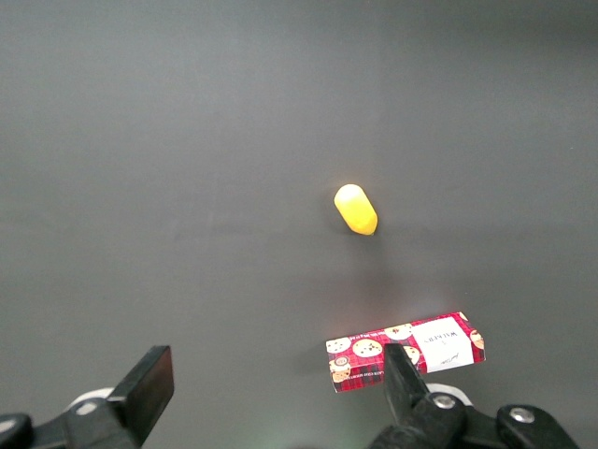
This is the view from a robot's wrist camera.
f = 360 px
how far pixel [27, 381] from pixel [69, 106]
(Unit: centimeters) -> 48.4 cm.
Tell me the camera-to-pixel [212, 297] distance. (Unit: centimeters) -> 61.2 cm.
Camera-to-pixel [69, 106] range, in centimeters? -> 54.8 cm.
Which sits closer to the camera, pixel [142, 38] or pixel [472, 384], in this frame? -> Pixel [142, 38].
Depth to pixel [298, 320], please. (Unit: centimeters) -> 62.0 cm.
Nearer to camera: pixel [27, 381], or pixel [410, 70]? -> Pixel [410, 70].
